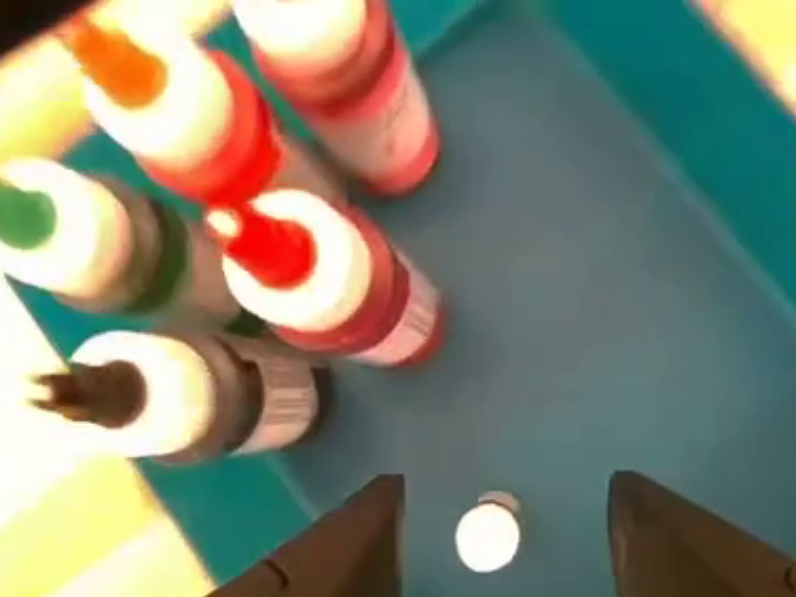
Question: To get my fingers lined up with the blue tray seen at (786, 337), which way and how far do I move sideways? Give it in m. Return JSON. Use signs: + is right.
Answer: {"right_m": 0.096}

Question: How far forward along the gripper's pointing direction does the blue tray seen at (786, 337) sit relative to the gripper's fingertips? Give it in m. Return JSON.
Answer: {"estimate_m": 0.113}

